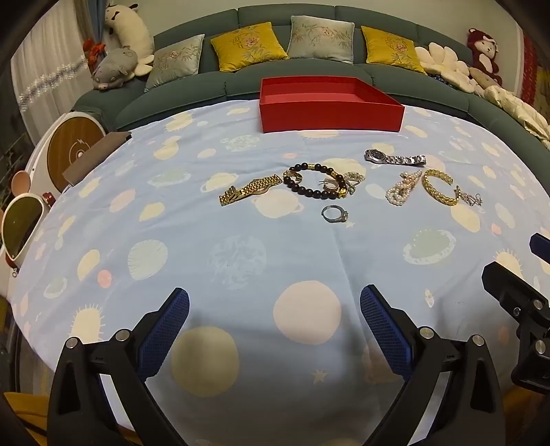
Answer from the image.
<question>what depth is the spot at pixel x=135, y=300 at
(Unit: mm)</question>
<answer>Approximately 148 mm.</answer>
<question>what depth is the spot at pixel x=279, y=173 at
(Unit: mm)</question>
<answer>Approximately 237 mm.</answer>
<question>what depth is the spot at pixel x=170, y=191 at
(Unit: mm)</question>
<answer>Approximately 238 mm.</answer>
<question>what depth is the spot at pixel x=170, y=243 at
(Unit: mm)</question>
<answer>Approximately 186 mm.</answer>
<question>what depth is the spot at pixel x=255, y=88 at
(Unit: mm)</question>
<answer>Approximately 807 mm.</answer>
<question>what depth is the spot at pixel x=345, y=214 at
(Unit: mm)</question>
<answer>Approximately 187 mm.</answer>
